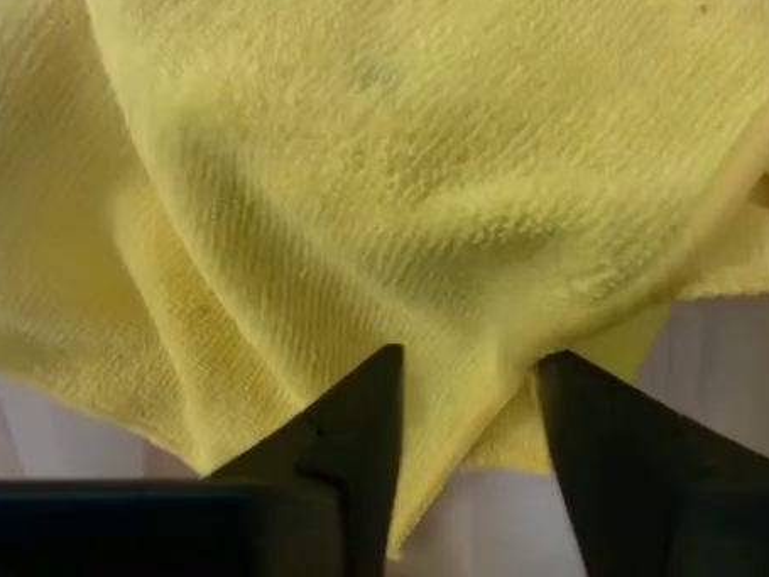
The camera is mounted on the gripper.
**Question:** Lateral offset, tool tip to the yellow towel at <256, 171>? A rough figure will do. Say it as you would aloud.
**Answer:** Left forty-four millimetres

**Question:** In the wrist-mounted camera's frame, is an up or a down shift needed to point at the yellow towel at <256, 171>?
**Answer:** Up

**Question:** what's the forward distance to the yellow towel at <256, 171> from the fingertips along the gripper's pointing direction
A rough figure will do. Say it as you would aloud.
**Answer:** Nine millimetres

